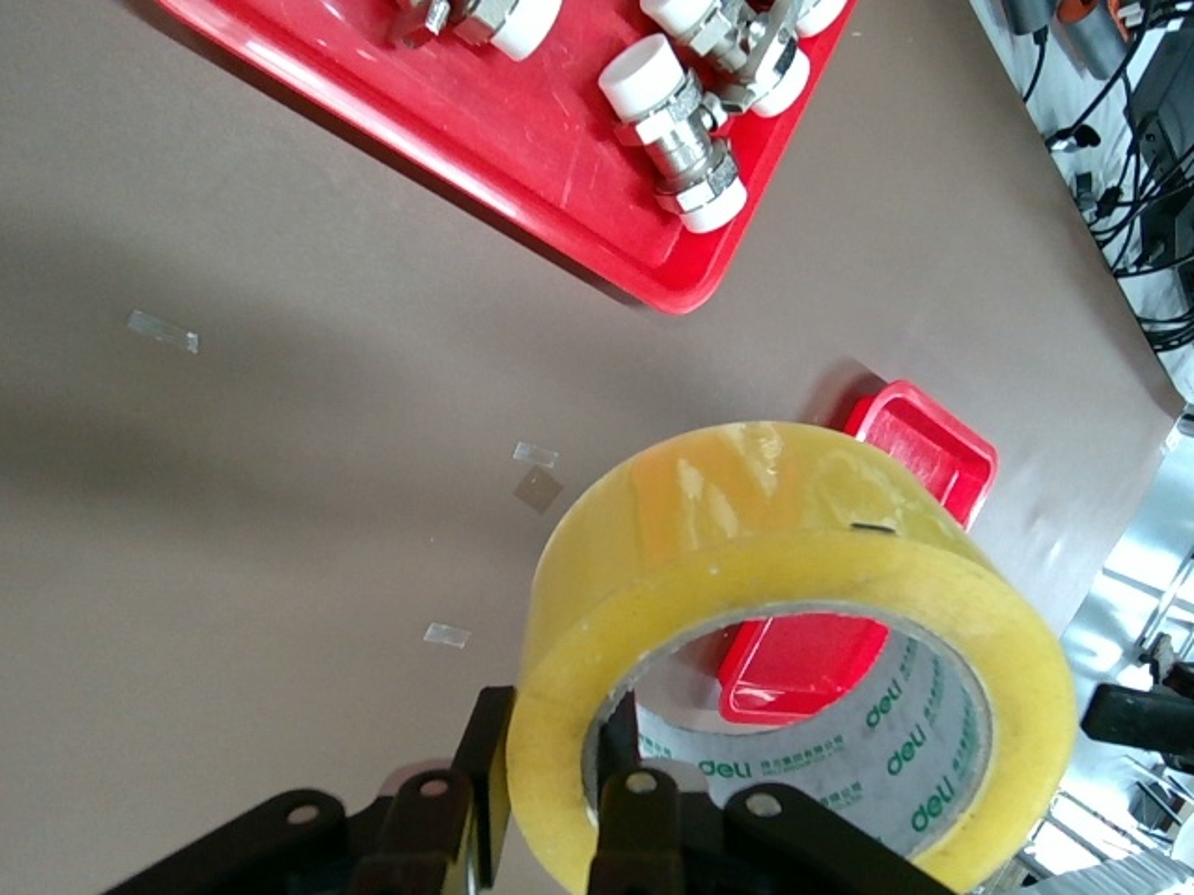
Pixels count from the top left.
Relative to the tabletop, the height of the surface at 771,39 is 62 millimeters.
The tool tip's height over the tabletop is 264 millimeters.
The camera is 375 millimeters above the tabletop.
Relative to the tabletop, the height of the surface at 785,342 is 0 millimeters.
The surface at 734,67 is 38 millimeters above the tabletop.
